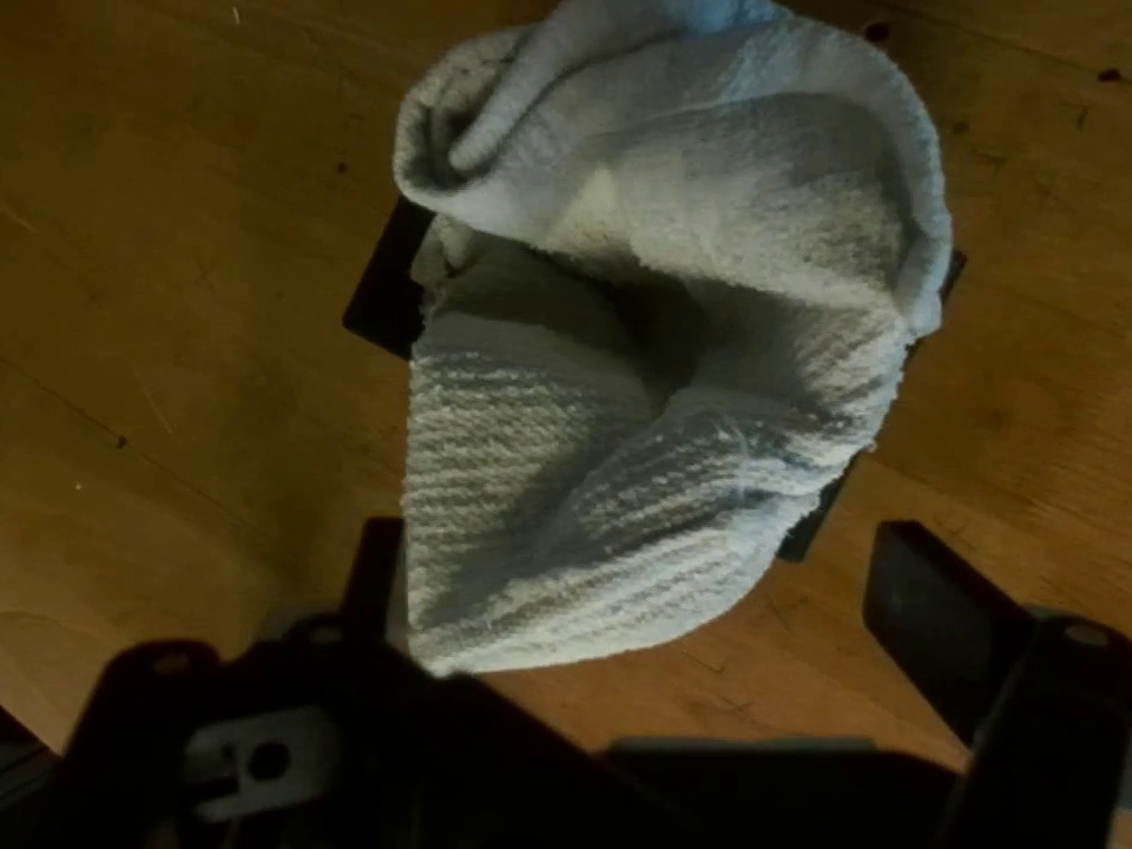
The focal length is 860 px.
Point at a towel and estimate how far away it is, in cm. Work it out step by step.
Position in the image: (534, 460)
Edge pixels: (417, 339), (937, 327)
Span in pixels = sqrt((937 - 417)**2 + (339 - 327)**2) = 520 px
Real span ~ 11.6 cm
Distance = focal length * real span / span in pixels = 860 * 11.6 / 520 = 19.2 cm
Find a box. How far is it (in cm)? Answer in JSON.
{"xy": [386, 284], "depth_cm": 25.0}
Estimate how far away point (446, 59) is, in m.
0.204
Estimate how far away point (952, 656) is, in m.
0.133
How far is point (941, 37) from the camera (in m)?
0.316
